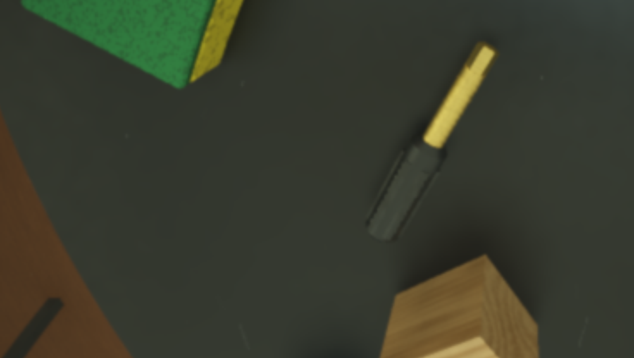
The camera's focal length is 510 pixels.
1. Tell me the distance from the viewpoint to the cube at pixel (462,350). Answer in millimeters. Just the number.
185
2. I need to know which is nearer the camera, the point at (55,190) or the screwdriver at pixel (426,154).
screwdriver at pixel (426,154)
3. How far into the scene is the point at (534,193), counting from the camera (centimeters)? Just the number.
20.0
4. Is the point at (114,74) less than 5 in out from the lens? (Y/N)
N
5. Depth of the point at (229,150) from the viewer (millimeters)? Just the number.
238
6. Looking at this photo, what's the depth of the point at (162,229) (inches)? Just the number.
10.9
